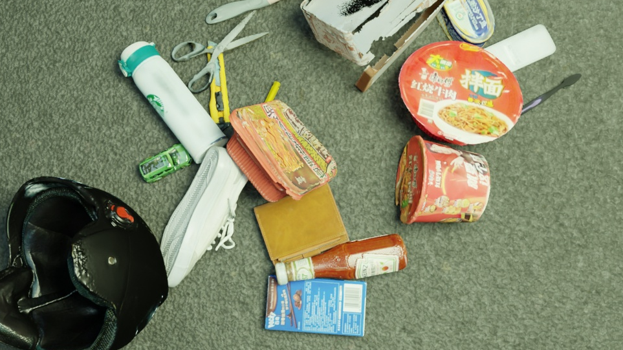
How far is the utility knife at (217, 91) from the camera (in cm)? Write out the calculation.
Edges: (216, 43), (219, 124)
Physical size across the line of sight ≈ 13.8 cm
Size in the image = √((219 - 216)² + (124 - 43)²) = 81 px
Focal length ≈ 590 px
Distance from the camera = focal length · physical size / size in the image = 590 · 13.8 / 81 = 100.5 cm
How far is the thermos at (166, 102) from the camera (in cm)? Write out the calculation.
Edges: (128, 46), (210, 147)
Physical size across the line of sight ≈ 21.6 cm
Size in the image = √((210 - 128)² + (147 - 46)²) = 130 px
Distance from the camera = focal length · physical size / size in the image = 590 · 21.6 / 130 = 98.0 cm
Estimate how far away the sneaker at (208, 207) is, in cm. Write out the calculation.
Edges: (237, 165), (169, 286)
Physical size across the line of sight ≈ 22.3 cm
Size in the image = √((237 - 169)² + (286 - 165)²) = 139 px
Distance from the camera = focal length · physical size / size in the image = 590 · 22.3 / 139 = 94.7 cm
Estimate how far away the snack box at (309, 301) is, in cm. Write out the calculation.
Edges: (266, 302), (364, 309)
Physical size across the line of sight ≈ 15.8 cm
Size in the image = √((364 - 266)² + (309 - 302)²) = 98 px
Distance from the camera = focal length · physical size / size in the image = 590 · 15.8 / 98 = 95.1 cm
